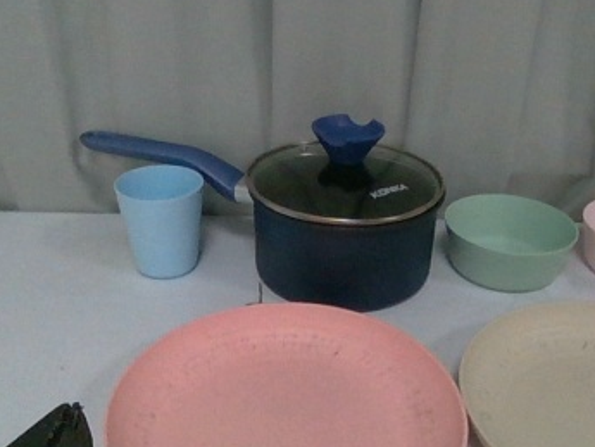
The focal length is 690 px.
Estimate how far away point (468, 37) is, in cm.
59.6
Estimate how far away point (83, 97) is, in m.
0.644
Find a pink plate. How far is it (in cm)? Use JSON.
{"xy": [287, 435], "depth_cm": 45.3}
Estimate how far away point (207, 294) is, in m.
0.603
